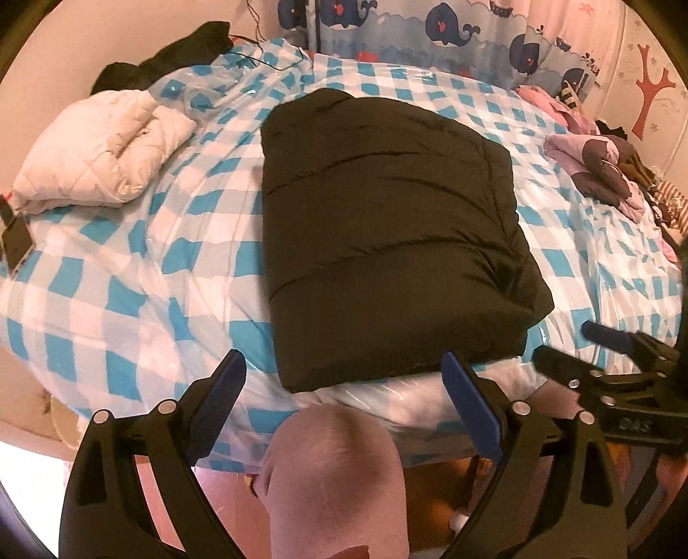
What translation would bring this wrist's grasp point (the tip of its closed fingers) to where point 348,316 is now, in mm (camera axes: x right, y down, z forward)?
(4, -12, 37)

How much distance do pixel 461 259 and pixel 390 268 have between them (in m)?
0.05

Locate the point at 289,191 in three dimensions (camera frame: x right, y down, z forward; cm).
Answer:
(-4.9, -8.3, 23.7)

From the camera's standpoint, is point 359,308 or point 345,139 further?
point 345,139

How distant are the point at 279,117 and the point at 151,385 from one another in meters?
0.37

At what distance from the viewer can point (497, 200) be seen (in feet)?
0.72

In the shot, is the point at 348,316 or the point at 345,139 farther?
the point at 345,139

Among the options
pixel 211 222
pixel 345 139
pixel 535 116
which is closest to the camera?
pixel 345 139

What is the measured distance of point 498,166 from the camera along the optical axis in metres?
0.24

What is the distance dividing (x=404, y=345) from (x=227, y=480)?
0.62 metres

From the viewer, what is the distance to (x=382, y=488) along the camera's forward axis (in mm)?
149

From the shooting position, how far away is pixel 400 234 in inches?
7.05

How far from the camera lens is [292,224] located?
0.22 meters

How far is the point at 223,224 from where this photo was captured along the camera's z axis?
1.097 feet

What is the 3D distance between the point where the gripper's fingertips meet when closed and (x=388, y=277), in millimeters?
62

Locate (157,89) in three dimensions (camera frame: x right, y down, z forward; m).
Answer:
(-0.446, -0.464, 0.399)

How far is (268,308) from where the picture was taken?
264 millimetres

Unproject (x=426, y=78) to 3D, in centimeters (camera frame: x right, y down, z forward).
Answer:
(29.0, -69.2, 68.5)

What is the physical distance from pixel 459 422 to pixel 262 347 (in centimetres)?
22.6

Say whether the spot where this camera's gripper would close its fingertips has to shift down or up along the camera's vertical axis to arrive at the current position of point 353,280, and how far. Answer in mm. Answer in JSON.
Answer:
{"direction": "up", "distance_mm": 35}

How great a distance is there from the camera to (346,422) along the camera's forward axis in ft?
0.65

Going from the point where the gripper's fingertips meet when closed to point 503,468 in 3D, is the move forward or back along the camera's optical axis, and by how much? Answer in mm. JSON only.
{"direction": "back", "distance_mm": 87}

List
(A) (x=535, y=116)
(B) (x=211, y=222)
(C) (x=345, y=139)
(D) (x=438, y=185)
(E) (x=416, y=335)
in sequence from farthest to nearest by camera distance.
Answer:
1. (A) (x=535, y=116)
2. (B) (x=211, y=222)
3. (C) (x=345, y=139)
4. (D) (x=438, y=185)
5. (E) (x=416, y=335)

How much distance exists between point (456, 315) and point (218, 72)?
0.78 meters

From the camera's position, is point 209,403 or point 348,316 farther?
point 348,316

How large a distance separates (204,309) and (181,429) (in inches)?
8.64

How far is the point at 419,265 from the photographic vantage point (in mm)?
170
